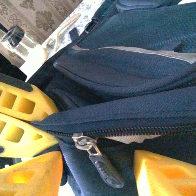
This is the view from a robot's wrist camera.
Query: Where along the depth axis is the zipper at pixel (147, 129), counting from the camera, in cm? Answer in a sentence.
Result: From the lens, the zipper at pixel (147, 129) is about 7.7 cm away.
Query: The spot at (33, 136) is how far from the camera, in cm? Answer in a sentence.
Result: The spot at (33, 136) appears at a camera distance of 10.7 cm.
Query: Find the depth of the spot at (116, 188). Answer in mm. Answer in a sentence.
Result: In this image, the depth of the spot at (116, 188) is roughly 99 mm.
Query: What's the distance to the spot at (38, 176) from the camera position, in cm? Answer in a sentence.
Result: The spot at (38, 176) has a depth from the camera of 6.4 cm.
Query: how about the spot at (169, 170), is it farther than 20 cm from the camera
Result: No.
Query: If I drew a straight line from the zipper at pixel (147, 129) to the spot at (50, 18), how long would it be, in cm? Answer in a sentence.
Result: Going straight from the zipper at pixel (147, 129) to the spot at (50, 18) covers 59.6 cm.
